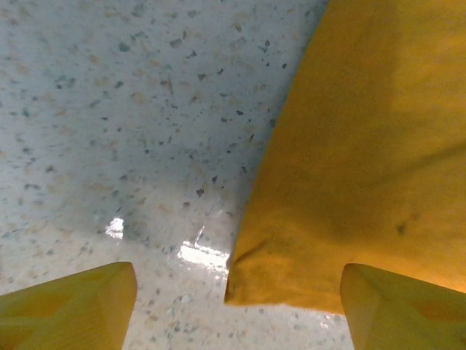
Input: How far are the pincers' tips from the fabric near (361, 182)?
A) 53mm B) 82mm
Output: A)
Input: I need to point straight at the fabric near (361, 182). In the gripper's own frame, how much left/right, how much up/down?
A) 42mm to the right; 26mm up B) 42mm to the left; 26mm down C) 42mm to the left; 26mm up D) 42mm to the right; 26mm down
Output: A)
